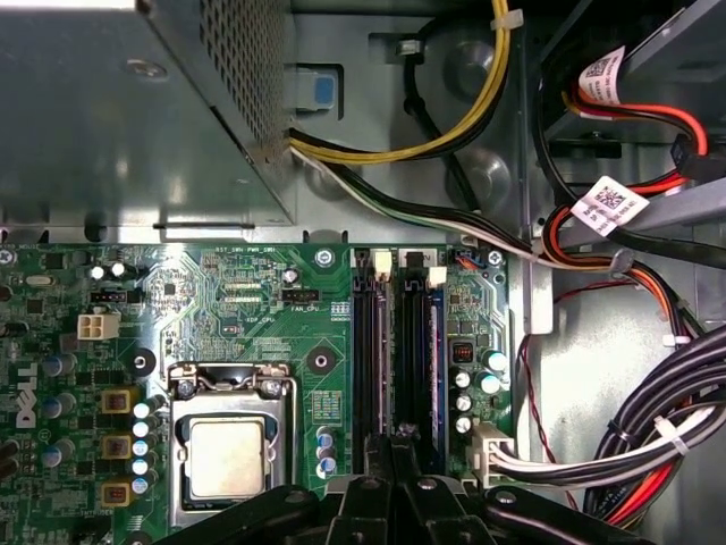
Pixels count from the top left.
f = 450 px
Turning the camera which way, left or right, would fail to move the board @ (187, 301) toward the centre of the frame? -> Right.
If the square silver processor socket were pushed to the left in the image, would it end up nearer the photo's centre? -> No.
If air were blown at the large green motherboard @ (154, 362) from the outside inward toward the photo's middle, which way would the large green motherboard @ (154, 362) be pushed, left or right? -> Right.
